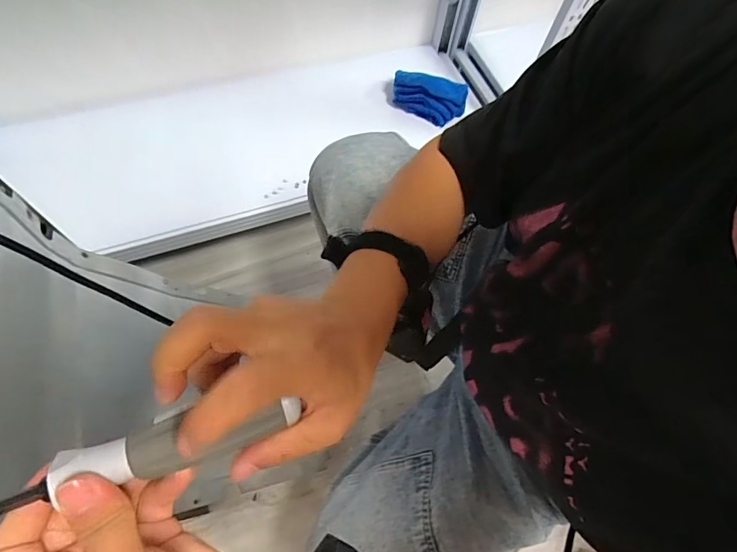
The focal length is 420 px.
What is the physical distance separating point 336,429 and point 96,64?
1.028 metres

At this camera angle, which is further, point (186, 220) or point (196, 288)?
point (186, 220)

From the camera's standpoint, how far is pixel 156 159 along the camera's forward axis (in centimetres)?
109.7

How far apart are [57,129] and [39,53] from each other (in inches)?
6.62

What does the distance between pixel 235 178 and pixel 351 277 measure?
1003 mm

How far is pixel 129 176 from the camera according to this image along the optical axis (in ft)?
3.619

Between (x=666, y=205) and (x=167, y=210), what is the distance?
1.234 m

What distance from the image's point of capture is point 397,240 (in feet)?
1.055

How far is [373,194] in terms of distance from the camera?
51.8cm

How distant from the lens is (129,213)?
45.97 inches

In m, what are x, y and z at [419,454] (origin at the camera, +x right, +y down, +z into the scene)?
(0.064, 0.226, 0.530)

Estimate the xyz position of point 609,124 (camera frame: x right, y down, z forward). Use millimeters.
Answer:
(145, -92, 251)

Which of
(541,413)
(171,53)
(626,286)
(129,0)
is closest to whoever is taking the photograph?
(626,286)

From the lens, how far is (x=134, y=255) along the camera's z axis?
0.827 meters

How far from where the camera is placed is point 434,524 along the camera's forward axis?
476 mm

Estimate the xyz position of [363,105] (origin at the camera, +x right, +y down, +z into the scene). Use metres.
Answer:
(-0.014, -0.443, 1.077)

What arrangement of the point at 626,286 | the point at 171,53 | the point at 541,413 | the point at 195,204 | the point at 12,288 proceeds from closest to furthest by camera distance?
the point at 626,286, the point at 541,413, the point at 12,288, the point at 171,53, the point at 195,204

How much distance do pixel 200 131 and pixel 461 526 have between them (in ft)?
3.375

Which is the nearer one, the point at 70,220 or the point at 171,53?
the point at 171,53

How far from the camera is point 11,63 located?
2.725ft

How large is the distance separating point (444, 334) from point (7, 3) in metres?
0.962

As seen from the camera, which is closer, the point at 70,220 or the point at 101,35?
the point at 101,35

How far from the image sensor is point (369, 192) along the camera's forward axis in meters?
0.517
